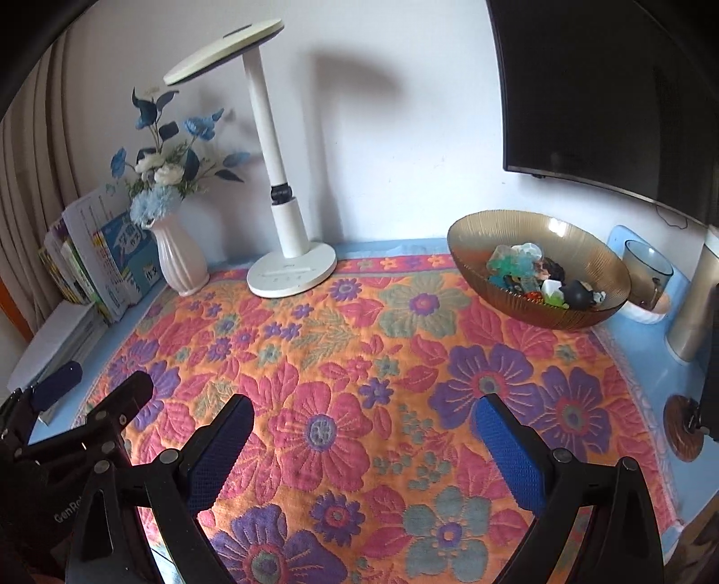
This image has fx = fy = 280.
Operator: What's the z-distance of the small toys at pixel (530, 274) from the camera?
Robot: Approximately 328 mm
Operator: Work out how far point (588, 347) is from the camera's viewpoint.
Robot: Approximately 246 mm
Operator: How far is the flowered cloth at pixel (359, 382) from me, looking through this camera?
Robot: Approximately 269 mm
Operator: If I'm looking through this camera, how far away is point (302, 514)?
Robot: Approximately 171 mm
Operator: Depth-wise, which is further back, point (382, 430) or point (354, 514)?
Robot: Point (382, 430)
Operator: Tell me the distance from the viewpoint to point (374, 259).
Robot: Approximately 446 mm
Operator: Point (144, 404) closer than point (233, 318)? Reply YES or NO.
Robot: YES
